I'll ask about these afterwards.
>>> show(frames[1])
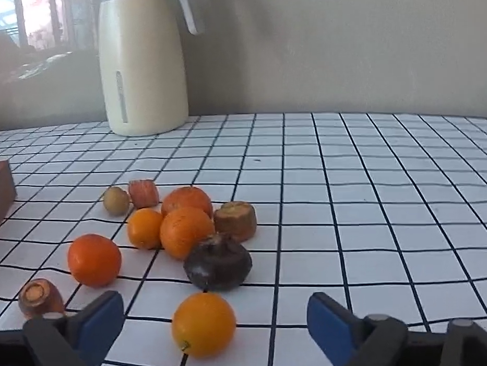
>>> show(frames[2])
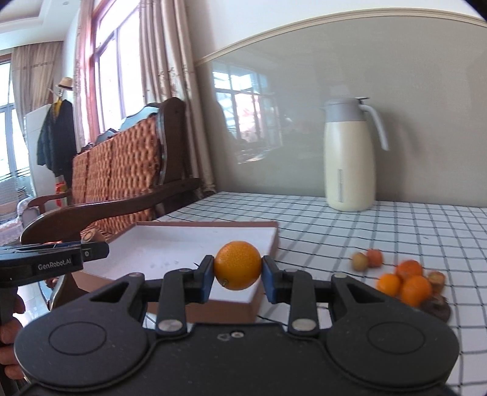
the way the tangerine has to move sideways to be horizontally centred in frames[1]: right.
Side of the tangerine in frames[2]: right.
